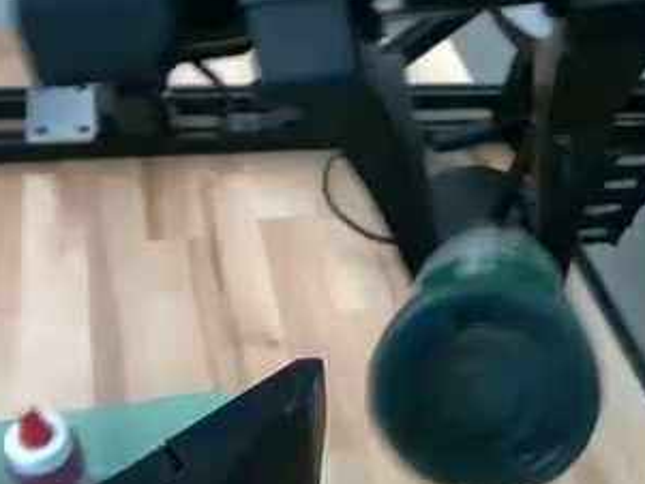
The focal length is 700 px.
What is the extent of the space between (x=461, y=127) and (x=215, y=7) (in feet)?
1.813

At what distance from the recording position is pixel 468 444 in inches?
3.99

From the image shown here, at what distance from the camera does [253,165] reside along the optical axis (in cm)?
64.7

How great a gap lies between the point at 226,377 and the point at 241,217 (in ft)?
0.505

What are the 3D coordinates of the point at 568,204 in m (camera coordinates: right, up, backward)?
(0.059, 0.009, -0.161)

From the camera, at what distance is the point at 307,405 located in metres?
0.092

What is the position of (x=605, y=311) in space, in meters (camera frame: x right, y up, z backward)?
(0.249, -0.061, -0.581)

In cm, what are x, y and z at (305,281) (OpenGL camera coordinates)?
(-1.2, -3.2, -56.8)

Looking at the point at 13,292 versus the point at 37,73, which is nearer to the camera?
the point at 37,73

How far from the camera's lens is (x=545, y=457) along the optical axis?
9.8cm

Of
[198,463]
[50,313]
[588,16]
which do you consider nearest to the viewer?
[198,463]

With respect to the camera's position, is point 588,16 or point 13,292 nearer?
point 588,16

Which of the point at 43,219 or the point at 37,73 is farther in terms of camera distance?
the point at 43,219

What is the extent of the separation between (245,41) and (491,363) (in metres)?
0.110

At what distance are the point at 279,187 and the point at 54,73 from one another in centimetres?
47.5

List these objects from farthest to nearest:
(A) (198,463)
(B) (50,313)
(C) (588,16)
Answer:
1. (B) (50,313)
2. (C) (588,16)
3. (A) (198,463)

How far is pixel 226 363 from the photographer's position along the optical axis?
51.2cm

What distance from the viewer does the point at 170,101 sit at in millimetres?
658

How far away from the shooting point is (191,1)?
15.9 centimetres

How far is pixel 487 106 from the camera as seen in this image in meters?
0.730

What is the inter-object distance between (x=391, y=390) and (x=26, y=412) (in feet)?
0.968

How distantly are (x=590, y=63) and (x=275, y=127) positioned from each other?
0.522m

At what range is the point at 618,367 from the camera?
21.32 inches
